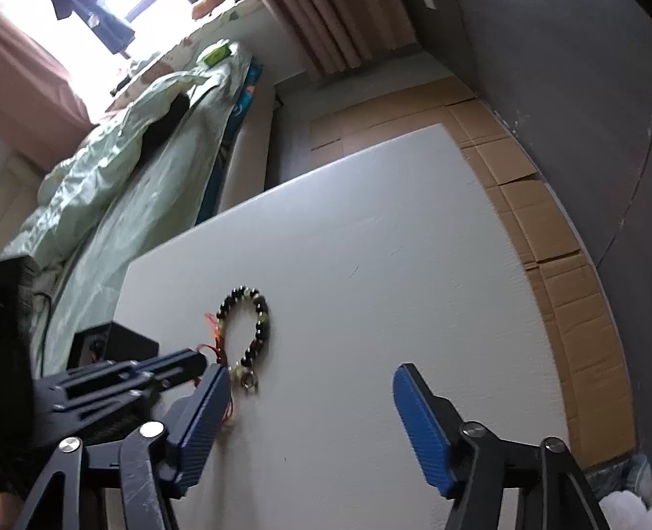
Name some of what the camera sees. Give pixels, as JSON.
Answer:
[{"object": "bracelets", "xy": [250, 327]}]

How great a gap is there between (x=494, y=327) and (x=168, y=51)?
1868mm

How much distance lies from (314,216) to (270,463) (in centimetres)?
19.0

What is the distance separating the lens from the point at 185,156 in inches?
23.15

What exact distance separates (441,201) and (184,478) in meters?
0.21

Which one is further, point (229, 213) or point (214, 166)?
point (214, 166)

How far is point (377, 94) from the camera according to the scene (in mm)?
1161

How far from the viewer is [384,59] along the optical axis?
1.33 metres

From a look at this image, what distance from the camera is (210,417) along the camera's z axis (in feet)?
0.27

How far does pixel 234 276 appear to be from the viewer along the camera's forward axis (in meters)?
0.26

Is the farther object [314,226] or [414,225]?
[314,226]

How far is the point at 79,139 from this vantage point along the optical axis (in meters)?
1.36

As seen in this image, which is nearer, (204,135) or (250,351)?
(250,351)

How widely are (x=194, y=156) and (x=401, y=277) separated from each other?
602 mm

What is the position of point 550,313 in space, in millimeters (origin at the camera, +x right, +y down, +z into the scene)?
(455, 85, 484)

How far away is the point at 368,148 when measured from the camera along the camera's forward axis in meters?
0.27

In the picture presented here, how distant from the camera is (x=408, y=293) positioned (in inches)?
7.06

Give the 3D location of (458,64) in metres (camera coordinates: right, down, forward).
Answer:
(0.524, -0.792, 0.915)
